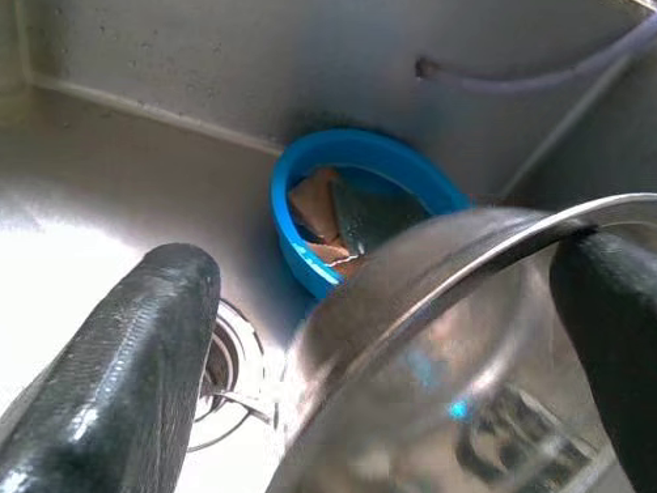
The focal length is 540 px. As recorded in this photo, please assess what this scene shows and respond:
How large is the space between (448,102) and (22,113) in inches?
12.01

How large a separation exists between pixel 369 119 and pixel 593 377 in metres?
0.345

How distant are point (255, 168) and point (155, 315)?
333 mm

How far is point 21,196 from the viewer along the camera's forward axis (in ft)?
1.069

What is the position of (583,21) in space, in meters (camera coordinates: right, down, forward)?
(0.171, -0.152, 0.333)

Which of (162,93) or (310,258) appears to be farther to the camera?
(162,93)

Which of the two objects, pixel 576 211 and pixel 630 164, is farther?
pixel 630 164

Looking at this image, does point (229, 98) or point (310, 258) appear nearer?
point (310, 258)

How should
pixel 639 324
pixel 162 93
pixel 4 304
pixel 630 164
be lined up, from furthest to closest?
pixel 162 93 → pixel 630 164 → pixel 4 304 → pixel 639 324

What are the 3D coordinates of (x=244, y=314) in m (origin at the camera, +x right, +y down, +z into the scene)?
(-0.052, 0.041, 0.321)

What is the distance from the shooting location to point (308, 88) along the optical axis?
386 mm

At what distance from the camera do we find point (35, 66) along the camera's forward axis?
1.176 feet

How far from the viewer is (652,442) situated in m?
0.069

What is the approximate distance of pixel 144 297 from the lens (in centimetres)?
7.5

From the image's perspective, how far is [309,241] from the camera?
0.357 metres

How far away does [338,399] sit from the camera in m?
0.077

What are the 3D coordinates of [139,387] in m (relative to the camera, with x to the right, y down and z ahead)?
(-0.023, 0.017, 0.063)

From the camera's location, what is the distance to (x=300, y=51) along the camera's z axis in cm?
36.3

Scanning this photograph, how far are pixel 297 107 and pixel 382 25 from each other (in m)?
0.092

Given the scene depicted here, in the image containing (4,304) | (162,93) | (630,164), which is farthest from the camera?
(162,93)

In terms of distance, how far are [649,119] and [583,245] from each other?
12.03 inches

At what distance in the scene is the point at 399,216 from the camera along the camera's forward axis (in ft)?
1.326

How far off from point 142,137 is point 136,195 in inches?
2.23
